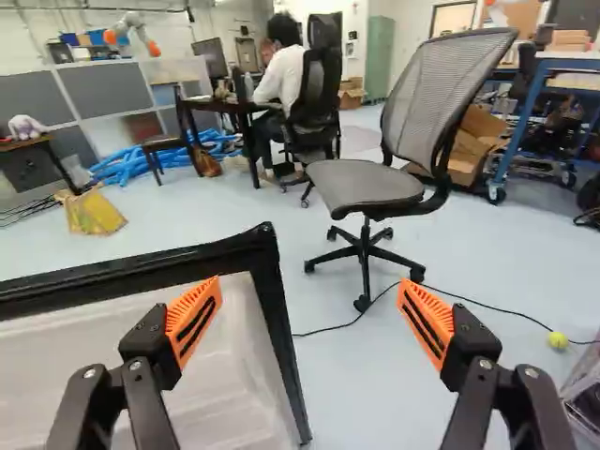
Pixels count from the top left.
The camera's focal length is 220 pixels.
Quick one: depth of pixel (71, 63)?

~2195 millimetres

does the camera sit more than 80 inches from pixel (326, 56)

no

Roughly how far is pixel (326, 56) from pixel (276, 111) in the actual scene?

~502 millimetres

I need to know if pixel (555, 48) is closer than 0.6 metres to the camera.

no

